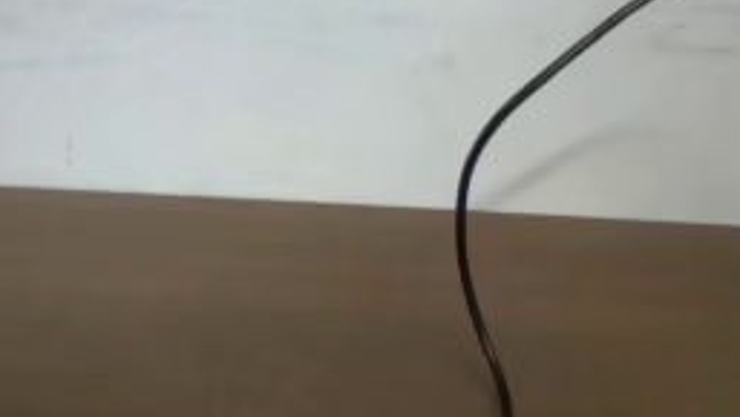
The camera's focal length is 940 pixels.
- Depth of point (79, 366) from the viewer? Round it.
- Somewhere near 47 centimetres.
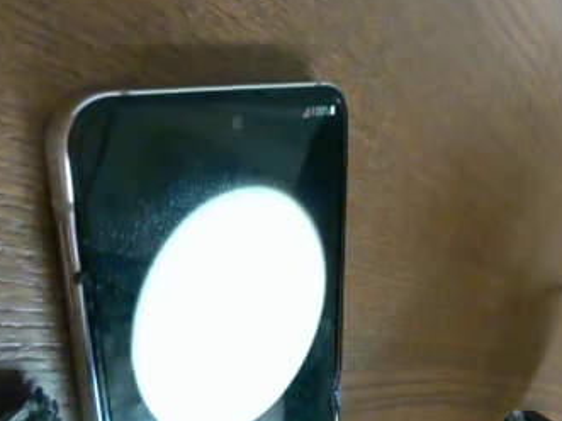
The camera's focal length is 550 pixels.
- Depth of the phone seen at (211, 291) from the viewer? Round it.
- Somewhere near 11 centimetres.
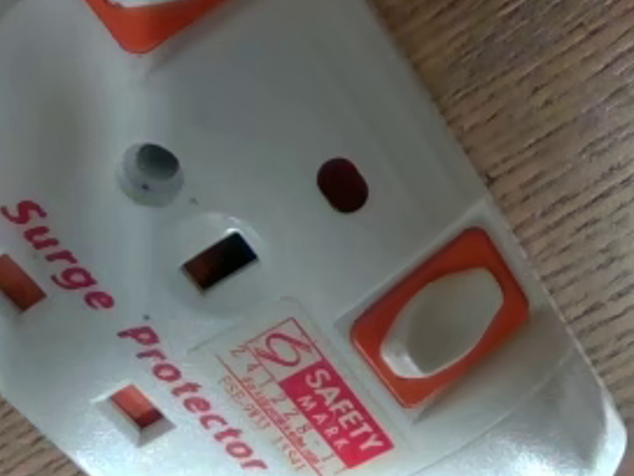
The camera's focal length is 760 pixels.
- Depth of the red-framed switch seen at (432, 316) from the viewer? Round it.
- Somewhere near 9 centimetres.
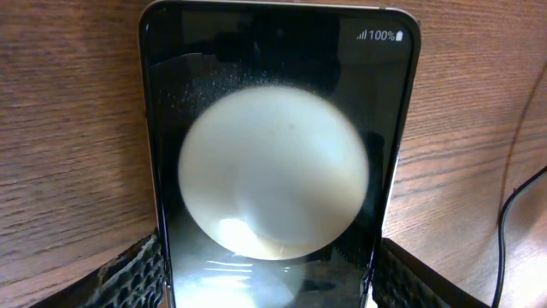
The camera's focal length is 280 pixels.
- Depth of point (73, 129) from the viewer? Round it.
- Somewhere near 8 centimetres.
